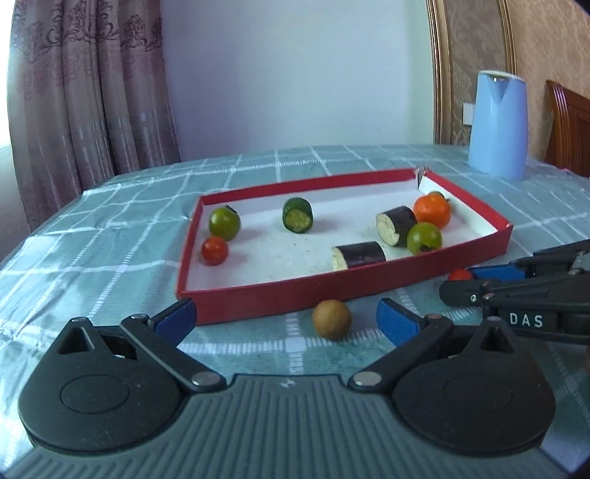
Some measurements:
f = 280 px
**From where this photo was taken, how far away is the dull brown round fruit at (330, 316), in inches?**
It's 6.5 inches away.

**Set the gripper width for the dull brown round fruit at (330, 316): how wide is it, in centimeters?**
2.5 centimeters or so.

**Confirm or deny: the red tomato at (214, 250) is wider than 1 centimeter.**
Yes

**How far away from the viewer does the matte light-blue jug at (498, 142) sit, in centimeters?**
It's 42.6 centimeters away.

